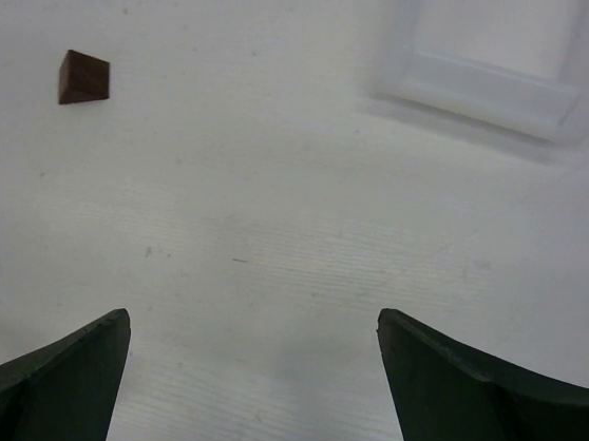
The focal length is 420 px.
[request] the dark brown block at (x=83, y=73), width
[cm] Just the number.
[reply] 3.5
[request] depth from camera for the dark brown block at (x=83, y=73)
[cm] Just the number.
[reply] 29.5
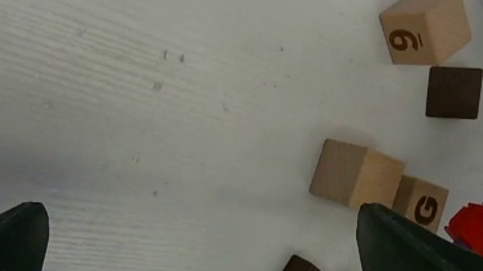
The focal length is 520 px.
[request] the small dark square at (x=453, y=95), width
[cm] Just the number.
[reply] 2.9
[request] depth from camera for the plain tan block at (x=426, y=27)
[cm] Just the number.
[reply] 25.4
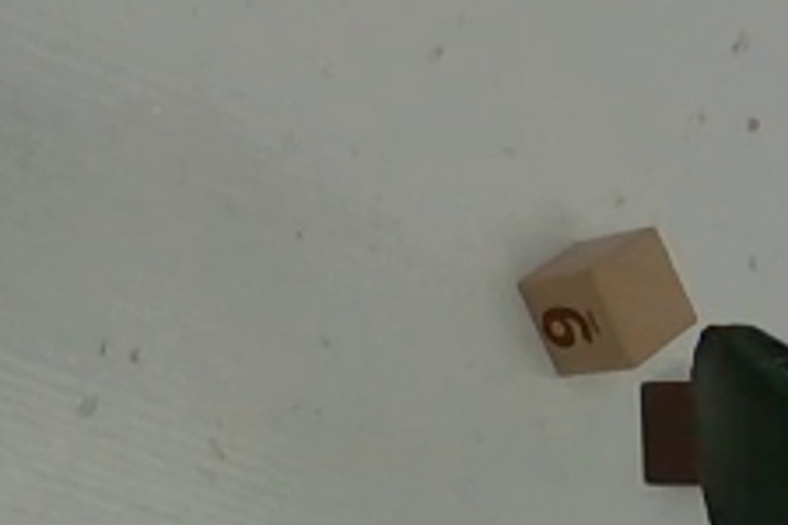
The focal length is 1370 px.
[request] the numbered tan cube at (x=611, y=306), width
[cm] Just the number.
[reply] 4.0
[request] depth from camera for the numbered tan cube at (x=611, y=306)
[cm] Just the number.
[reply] 36.5
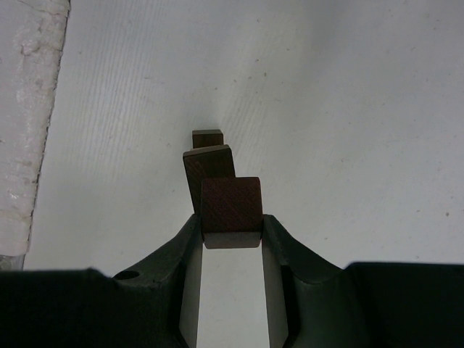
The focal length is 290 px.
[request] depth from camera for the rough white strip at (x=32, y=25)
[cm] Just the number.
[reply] 24.1
